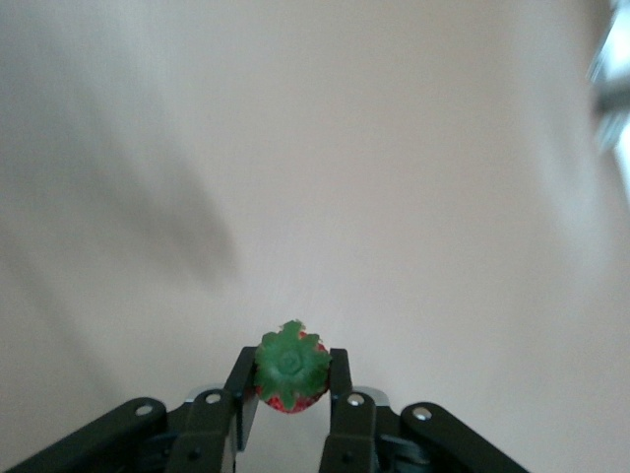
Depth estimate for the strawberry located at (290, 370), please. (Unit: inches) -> From the viewpoint of this photo, the strawberry located at (290, 370) is 5.3 in away.
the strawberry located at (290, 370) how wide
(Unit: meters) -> The width of the strawberry located at (290, 370) is 0.029 m.
